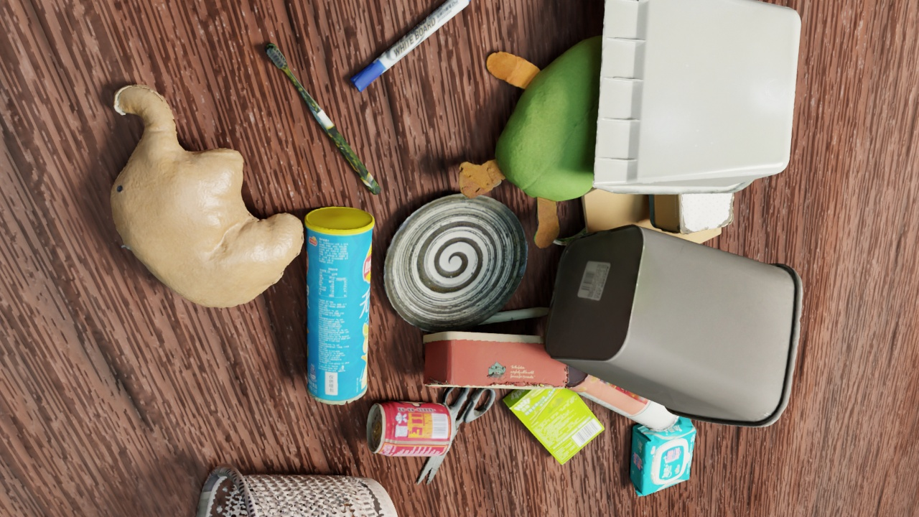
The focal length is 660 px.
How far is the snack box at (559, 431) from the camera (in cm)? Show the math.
Opposite edges: (513, 390), (573, 456)
Actual size across the line of sight ≈ 12.7 cm
Size in pixels = √((573 − 513)² + (456 − 390)²) = 89 px
Distance = focal length × actual size / size in pixels = 660 × 12.7 / 89 = 94.2 cm
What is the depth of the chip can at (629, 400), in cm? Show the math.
Opposite edges: (567, 371), (675, 423)
Actual size across the line of sight ≈ 16.6 cm
Size in pixels = √((675 − 567)² + (423 − 371)²) = 120 px
Distance = focal length × actual size / size in pixels = 660 × 16.6 / 120 = 91.3 cm
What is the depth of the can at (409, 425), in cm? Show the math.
Opposite edges: (366, 427), (452, 428)
Actual size across the line of sight ≈ 10.8 cm
Size in pixels = √((452 − 366)² + (428 − 427)²) = 86 px
Distance = focal length × actual size / size in pixels = 660 × 10.8 / 86 = 82.9 cm
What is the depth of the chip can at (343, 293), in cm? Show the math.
Opposite edges: (339, 207), (339, 404)
Actual size across the line of sight ≈ 21.5 cm
Size in pixels = 404 − 207 = 197 px
Distance = focal length × actual size / size in pixels = 660 × 21.5 / 197 = 72.0 cm
